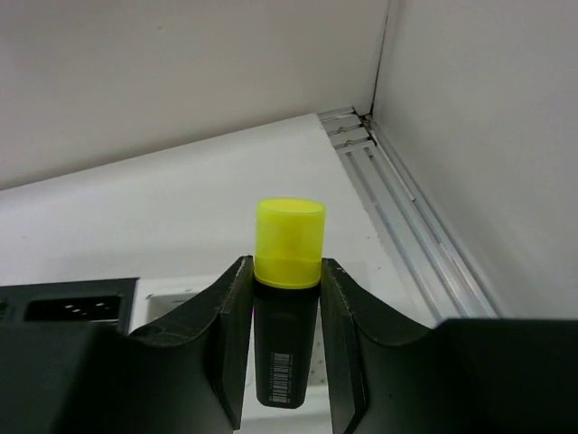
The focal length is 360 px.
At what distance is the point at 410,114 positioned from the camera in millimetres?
494

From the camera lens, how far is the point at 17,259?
0.441 metres

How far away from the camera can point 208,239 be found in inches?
17.67

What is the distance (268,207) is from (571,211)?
0.306m

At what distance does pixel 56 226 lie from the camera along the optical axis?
1.522 ft

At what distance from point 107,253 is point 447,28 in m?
0.472

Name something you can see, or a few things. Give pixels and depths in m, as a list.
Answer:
- yellow cap (288, 244): 0.130 m
- white slotted container (172, 295): 0.281 m
- black container (68, 311): 0.296 m

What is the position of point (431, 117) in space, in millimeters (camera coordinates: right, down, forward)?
(186, -124, 452)

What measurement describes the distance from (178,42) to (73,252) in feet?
0.941

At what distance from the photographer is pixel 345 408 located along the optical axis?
0.064 metres

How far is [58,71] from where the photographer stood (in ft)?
1.285

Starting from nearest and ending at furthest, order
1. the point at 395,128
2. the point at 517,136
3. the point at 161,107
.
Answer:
the point at 517,136 → the point at 161,107 → the point at 395,128

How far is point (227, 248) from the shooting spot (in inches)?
17.40

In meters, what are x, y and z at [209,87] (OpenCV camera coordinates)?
(-0.102, -0.170, 0.470)

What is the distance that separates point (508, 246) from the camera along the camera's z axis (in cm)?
38.8

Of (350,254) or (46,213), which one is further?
(46,213)

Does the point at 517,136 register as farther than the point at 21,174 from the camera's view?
No

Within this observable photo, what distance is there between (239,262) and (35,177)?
0.501 m
